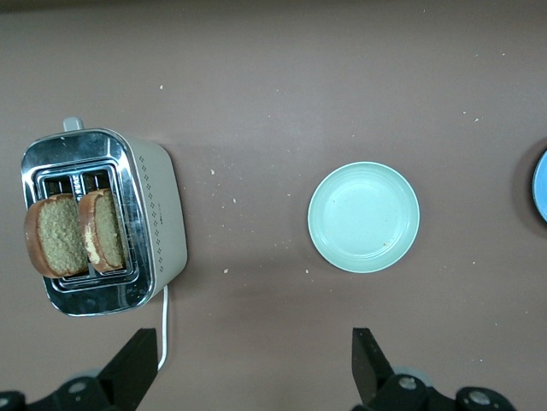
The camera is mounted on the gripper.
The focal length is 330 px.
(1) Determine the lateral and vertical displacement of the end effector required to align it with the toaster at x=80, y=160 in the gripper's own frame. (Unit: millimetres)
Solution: 241 millimetres left; 102 millimetres up
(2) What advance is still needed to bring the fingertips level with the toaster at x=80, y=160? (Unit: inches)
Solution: approximately 10.5 inches
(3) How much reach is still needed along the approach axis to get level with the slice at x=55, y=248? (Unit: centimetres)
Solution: approximately 24.3 centimetres
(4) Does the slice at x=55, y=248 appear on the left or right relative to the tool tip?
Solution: left
